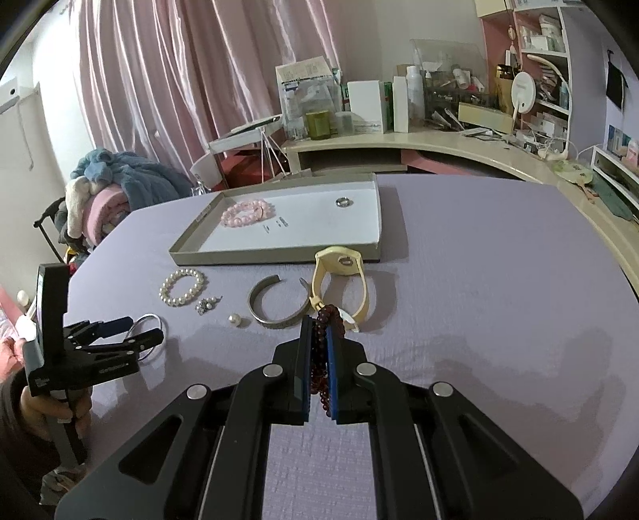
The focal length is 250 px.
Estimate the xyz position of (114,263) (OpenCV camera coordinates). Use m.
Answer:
(-0.443, 0.007, 0.399)

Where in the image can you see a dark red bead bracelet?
[322,360]

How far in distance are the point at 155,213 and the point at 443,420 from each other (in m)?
0.704

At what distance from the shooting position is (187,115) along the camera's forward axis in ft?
3.089

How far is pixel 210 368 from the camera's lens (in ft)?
0.657

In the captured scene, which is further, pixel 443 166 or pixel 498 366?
pixel 443 166

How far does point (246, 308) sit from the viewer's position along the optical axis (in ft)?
0.821

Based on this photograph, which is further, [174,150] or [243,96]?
[174,150]

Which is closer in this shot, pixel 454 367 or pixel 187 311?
pixel 454 367

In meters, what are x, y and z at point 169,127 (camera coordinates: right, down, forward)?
(-0.787, -0.693, 0.980)

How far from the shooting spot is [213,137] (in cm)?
102.0

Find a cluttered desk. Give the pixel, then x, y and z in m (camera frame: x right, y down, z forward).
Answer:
(439, 140), at (0.372, -0.368, 0.630)

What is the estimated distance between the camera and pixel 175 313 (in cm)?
26.2

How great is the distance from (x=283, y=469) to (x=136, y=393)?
0.586ft

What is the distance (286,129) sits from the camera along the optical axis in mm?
751

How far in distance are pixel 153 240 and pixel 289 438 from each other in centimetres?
45.9

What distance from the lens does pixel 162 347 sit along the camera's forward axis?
0.737ft

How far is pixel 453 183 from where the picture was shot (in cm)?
37.7

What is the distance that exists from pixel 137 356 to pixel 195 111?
1.147m
